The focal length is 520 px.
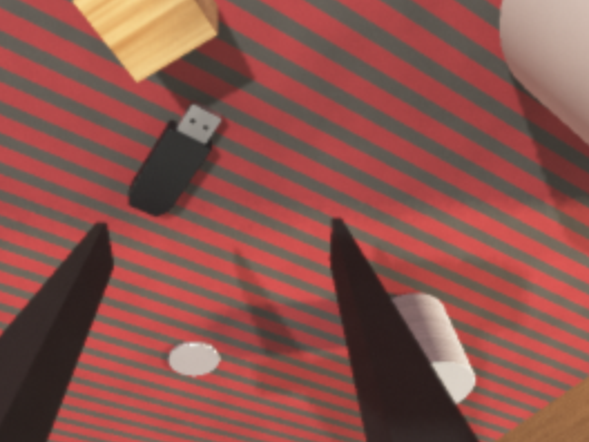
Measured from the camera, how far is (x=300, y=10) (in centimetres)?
16.8

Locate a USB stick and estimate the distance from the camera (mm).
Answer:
(172,161), 191 mm

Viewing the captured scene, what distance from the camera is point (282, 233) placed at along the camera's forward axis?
0.230m

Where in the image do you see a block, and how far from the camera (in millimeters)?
[150,5], 135 millimeters

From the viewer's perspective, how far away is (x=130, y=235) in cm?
22.1

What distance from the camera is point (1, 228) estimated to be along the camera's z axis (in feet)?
0.691

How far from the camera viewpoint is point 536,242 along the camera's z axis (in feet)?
0.825

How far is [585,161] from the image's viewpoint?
224mm

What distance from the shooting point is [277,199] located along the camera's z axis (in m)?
0.218

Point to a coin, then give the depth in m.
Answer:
(195,358), 0.275 m
